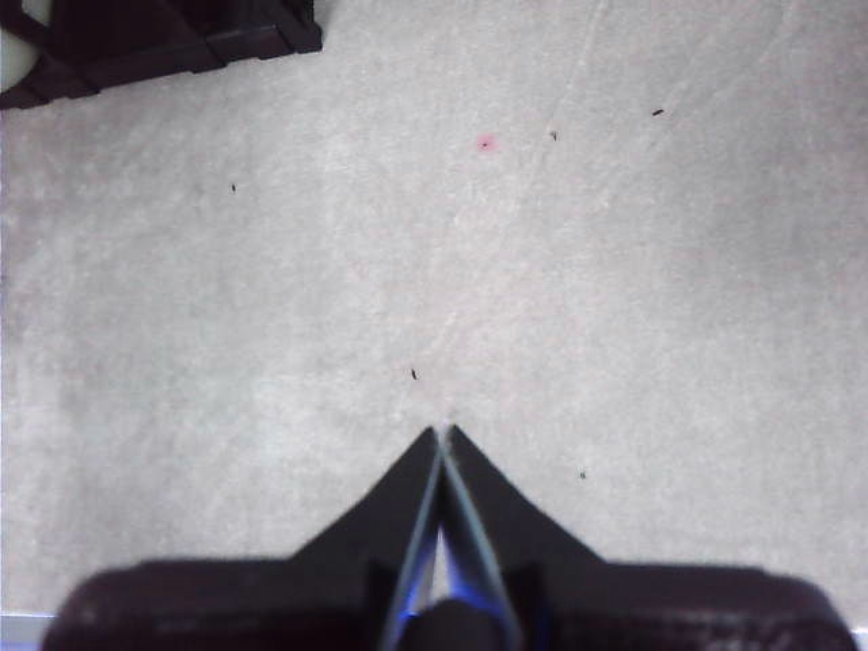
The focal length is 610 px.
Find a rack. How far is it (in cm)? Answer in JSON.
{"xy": [164, 33], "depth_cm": 38.5}
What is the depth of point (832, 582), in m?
0.271
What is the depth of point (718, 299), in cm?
29.5
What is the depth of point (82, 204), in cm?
40.8
